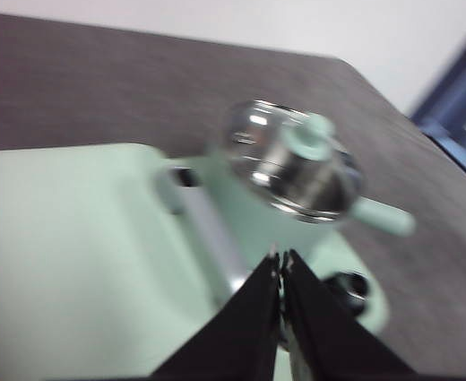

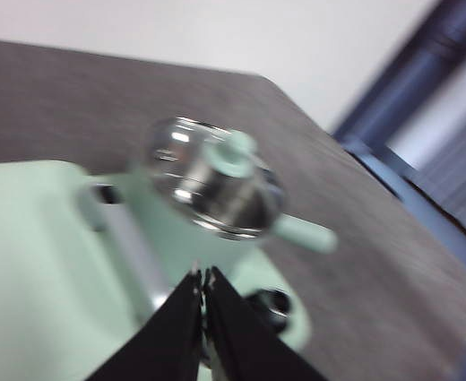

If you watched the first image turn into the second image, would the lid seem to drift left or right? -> left
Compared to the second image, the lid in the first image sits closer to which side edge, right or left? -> right
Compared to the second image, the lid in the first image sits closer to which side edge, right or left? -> right
